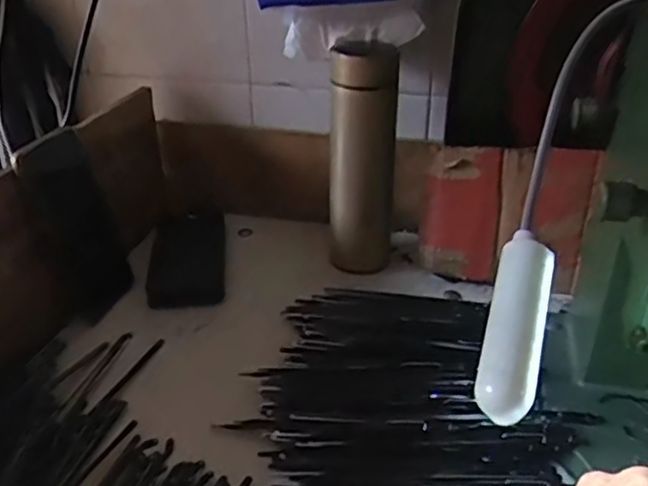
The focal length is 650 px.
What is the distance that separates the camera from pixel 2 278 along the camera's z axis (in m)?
0.514

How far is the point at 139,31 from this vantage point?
73.9cm

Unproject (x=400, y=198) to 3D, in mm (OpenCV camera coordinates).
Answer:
(85, -49, 729)

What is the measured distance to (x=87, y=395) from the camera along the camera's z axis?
51.8cm

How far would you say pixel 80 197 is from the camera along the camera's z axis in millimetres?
598

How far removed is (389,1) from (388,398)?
1.124 ft

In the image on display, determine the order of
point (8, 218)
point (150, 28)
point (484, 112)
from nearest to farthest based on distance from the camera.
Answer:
point (8, 218) → point (484, 112) → point (150, 28)

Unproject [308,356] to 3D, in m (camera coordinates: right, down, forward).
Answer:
(-0.013, 0.094, 0.541)

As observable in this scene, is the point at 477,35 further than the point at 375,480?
Yes

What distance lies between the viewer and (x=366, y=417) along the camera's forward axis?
0.479m

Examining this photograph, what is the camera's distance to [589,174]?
0.588m

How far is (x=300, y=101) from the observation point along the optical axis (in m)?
0.738

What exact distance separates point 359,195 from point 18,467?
0.366 meters

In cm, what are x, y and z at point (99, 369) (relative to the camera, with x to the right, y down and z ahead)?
(-18.6, 10.5, 54.3)

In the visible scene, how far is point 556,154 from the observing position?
59.3cm

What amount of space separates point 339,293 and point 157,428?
22.6 centimetres

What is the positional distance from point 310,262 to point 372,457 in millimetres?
266

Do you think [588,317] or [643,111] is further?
[588,317]

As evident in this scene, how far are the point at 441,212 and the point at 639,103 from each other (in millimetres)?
234

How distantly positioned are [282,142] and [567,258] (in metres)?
0.325

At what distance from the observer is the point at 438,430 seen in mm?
459

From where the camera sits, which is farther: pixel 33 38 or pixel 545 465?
pixel 33 38

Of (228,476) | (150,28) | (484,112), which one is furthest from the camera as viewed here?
(150,28)
